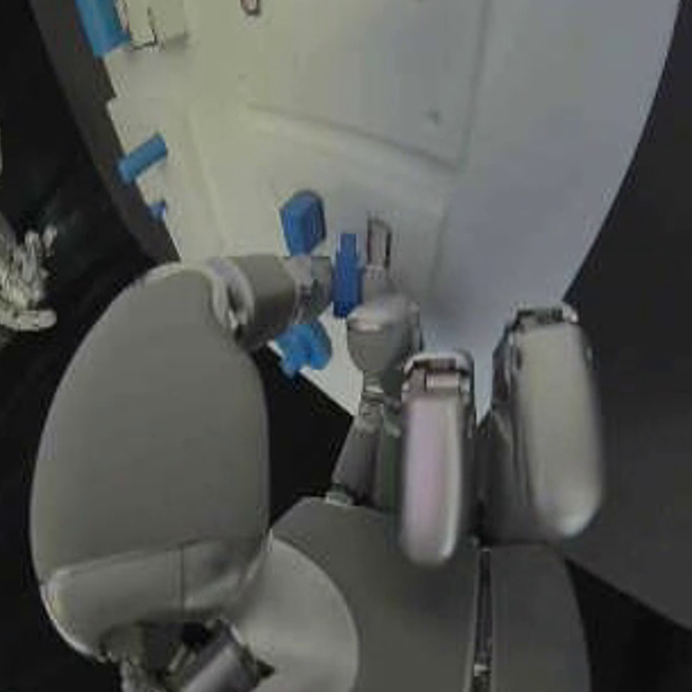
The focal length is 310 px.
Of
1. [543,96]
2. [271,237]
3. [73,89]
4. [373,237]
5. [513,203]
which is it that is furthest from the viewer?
[73,89]

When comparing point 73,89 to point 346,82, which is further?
point 73,89

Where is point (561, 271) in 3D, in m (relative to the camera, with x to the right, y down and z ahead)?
(0.074, -0.019, 0.089)

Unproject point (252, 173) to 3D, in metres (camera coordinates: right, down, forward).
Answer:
(-0.052, -0.078, 0.155)

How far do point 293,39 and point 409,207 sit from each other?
0.07 m

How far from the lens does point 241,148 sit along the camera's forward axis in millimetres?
148

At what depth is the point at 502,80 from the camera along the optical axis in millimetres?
67

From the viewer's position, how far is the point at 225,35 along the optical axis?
0.10 meters

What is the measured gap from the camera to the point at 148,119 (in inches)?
6.97

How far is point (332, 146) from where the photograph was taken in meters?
0.11

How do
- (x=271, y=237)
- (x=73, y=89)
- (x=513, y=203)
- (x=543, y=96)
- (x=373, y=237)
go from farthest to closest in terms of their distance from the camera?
(x=73, y=89)
(x=271, y=237)
(x=373, y=237)
(x=513, y=203)
(x=543, y=96)

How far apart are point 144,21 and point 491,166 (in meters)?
0.18

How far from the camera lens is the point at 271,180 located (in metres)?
0.15

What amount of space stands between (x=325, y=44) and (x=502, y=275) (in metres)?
0.09

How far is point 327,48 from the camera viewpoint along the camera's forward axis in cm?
8.5

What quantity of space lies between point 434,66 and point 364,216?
0.194 feet

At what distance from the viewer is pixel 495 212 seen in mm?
93

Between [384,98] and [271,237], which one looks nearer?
[384,98]

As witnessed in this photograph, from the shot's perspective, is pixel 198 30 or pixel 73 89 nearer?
pixel 198 30

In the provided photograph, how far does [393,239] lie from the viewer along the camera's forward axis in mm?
123

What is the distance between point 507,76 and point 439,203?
0.142 ft

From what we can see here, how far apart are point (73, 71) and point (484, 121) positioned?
48.2cm

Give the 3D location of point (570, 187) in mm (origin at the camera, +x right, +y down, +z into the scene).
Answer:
(68, -36, 73)
